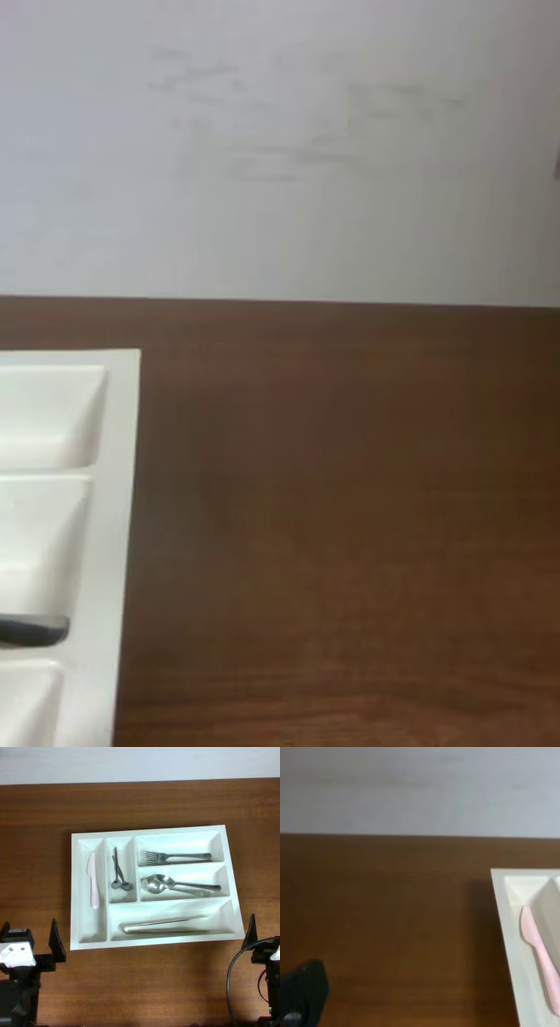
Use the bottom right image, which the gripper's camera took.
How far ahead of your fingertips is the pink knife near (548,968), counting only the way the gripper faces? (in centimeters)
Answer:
17.8
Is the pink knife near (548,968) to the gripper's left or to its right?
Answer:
right
